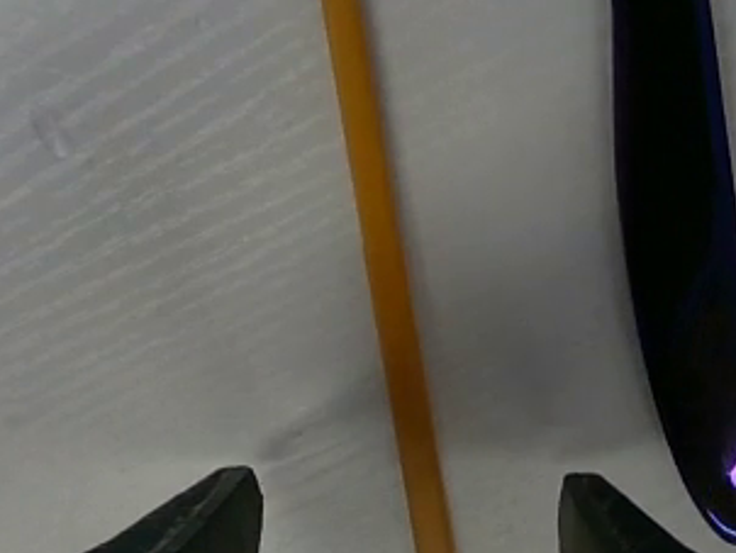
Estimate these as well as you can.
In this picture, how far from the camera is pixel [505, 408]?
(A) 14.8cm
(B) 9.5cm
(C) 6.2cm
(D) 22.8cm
A
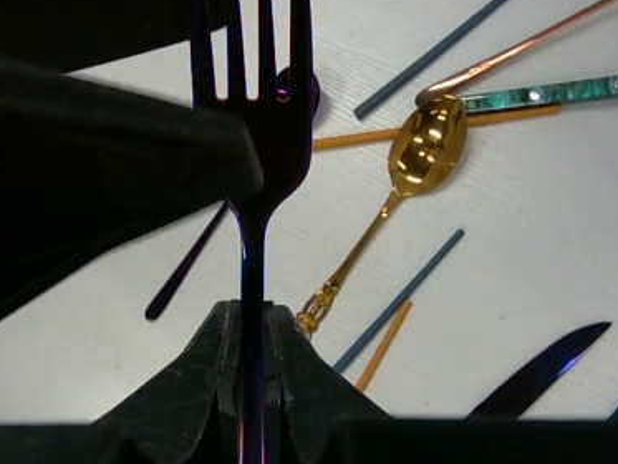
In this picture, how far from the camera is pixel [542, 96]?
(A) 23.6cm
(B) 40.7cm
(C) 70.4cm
B
